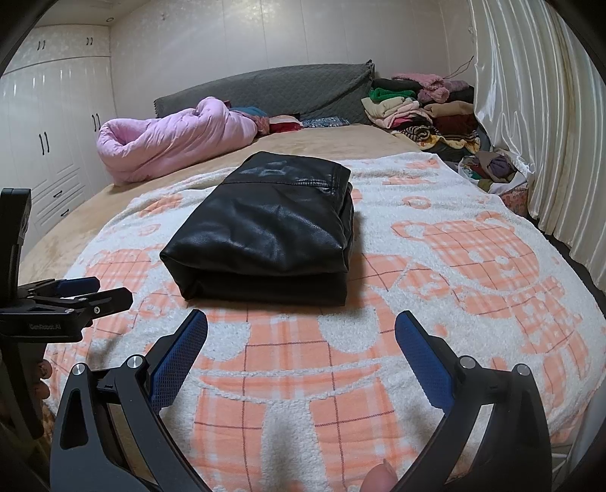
Measure the grey headboard cushion near (265, 87) to the spot at (425, 188), straight line. [cm]
Answer: 189.8 centimeters
how far the spot at (364, 276) from the spot at (439, 216)
[cm]
Answer: 22.3 centimeters
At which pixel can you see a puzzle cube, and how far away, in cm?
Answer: not in this picture
